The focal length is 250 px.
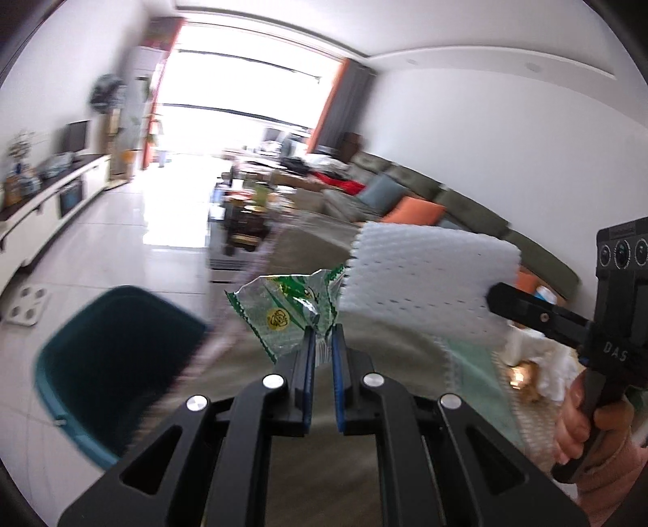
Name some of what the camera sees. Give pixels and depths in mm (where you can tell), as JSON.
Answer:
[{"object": "tiled floor", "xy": [121, 243], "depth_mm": 1249}, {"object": "teal trash bin", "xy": [109, 365]}, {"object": "crumpled green-and-clear snack wrapper", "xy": [290, 310]}]

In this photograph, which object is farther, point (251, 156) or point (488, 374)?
point (251, 156)

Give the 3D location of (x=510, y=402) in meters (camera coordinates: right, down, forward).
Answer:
(0.207, 0.148, 0.190)

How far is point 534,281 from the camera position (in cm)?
107.5

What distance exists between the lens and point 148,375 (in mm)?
250

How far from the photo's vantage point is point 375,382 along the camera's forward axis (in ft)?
0.24

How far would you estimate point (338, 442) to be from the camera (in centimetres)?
11.7

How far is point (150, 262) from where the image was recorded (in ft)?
4.04

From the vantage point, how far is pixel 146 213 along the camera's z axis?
167.2 centimetres

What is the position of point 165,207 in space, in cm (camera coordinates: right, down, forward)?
(-146.0, -57.0, 188.4)

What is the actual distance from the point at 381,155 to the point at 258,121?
2565 mm

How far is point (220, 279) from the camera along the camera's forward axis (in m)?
0.81

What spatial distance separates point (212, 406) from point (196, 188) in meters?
2.96

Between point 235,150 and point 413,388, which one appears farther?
point 235,150

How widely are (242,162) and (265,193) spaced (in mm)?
1612

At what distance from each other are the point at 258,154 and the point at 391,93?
215.3 cm

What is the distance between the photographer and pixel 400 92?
2.58 m

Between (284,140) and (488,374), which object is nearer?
(488,374)
